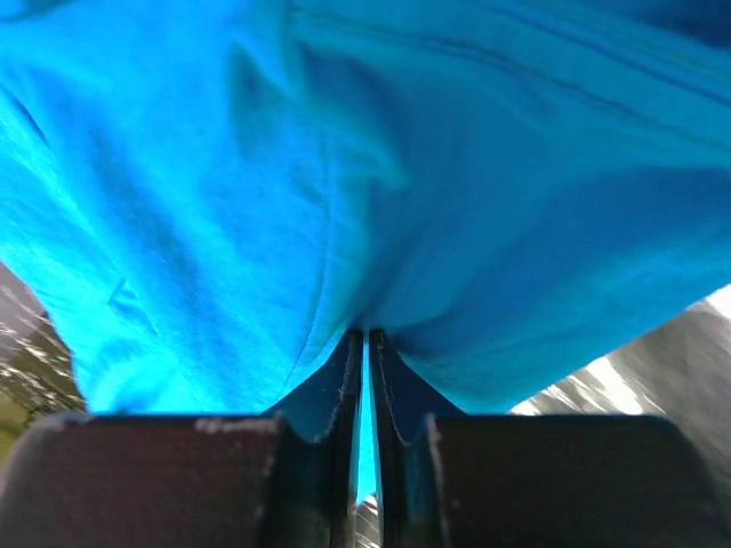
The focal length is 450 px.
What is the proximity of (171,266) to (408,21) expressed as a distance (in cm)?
11.1

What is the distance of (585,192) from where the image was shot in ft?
0.31

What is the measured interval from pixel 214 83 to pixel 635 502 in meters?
0.12

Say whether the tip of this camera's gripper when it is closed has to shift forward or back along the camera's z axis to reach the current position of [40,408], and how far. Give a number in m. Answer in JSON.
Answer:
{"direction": "forward", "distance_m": 0.304}

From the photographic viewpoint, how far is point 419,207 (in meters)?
0.11

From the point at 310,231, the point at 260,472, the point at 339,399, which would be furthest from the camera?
the point at 310,231

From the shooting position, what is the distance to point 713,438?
12.4cm

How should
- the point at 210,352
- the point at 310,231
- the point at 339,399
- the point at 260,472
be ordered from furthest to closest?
the point at 210,352 → the point at 310,231 → the point at 339,399 → the point at 260,472

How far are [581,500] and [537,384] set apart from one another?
0.10 metres

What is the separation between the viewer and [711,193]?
0.08 m

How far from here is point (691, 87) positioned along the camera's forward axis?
78 mm

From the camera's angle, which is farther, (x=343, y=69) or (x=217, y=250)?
(x=217, y=250)

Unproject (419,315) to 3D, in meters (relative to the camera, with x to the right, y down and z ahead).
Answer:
(0.014, 0.010, 0.124)

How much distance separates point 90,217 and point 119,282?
0.132ft

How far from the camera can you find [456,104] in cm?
9.3

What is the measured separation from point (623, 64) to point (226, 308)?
0.428 ft

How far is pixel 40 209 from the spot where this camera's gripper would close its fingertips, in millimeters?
136

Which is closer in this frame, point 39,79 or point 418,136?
point 418,136

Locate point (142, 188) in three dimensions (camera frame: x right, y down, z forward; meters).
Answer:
(-0.072, -0.028, 0.140)

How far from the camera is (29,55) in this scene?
0.13 m

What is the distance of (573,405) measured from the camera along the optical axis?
137mm

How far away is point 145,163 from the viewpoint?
134mm

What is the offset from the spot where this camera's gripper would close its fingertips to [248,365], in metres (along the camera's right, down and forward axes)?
(-0.043, 0.013, 0.015)

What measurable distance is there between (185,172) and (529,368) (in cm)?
11.2

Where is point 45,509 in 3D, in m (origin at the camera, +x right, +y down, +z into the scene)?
(-0.022, 0.016, 0.030)

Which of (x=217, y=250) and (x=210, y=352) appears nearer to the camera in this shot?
(x=217, y=250)

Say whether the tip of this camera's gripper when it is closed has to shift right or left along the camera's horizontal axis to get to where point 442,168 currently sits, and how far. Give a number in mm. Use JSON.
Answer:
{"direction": "right", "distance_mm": 18}
